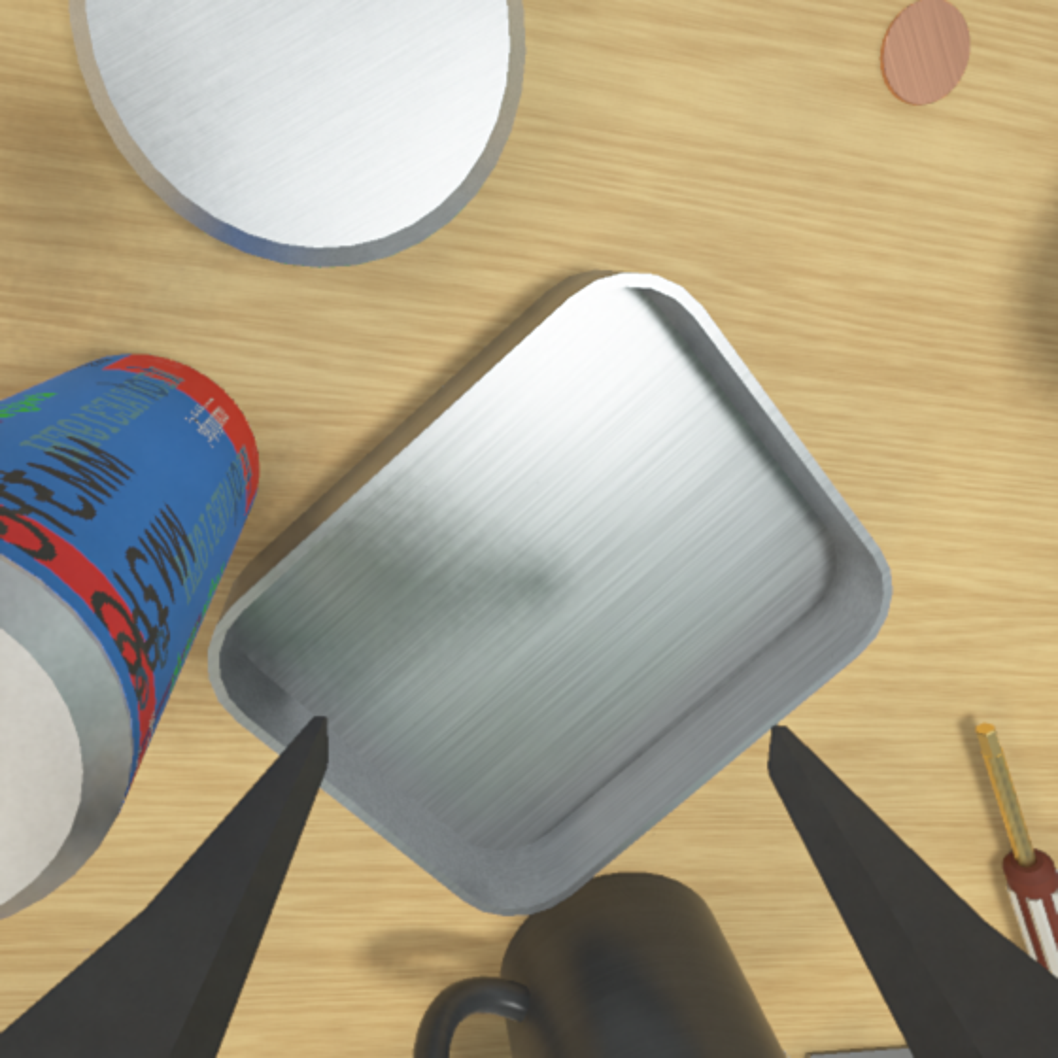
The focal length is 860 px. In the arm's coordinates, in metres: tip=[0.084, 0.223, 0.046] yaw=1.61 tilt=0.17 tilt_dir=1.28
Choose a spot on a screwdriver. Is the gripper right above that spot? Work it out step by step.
Screwdriver: at (1024, 862)
Where the gripper would land: (485, 565)
Error right in the image: about 0.189 m
Error up in the image: about -0.113 m
Image right, in the arm's axes = (cos(yaw), sin(yaw)) = (cos(1.61), sin(1.61)) = (-0.039, 0.999)
Image up, in the arm's axes = (-sin(yaw), cos(yaw)) = (-0.999, -0.039)
Move = error right * image right + error up * image up = 0.189 * (-0.039, 0.999) + (-0.113) * (-0.999, -0.039) = (0.106, 0.193) m
Target = tip + move = (0.084, 0.223) + (0.106, 0.193) = (0.190, 0.416) m
Distance to move = sqrt(0.106^2 + 0.193^2) = 0.220 m
Lined up (within 0.02 m)? 0.220 >= 0.02, so no
